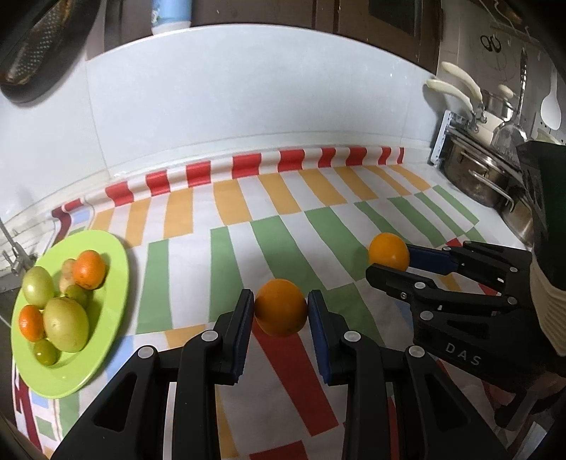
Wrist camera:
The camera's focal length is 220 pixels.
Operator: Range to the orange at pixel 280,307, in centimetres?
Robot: about 11.5 centimetres
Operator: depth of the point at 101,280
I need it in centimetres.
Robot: about 16.2 centimetres
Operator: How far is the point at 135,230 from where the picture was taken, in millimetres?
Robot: about 240 millimetres
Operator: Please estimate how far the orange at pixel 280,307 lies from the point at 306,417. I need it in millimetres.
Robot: about 88 millimetres
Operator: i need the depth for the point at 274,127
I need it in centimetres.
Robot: about 31.8 centimetres
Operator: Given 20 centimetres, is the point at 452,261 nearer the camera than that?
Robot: yes
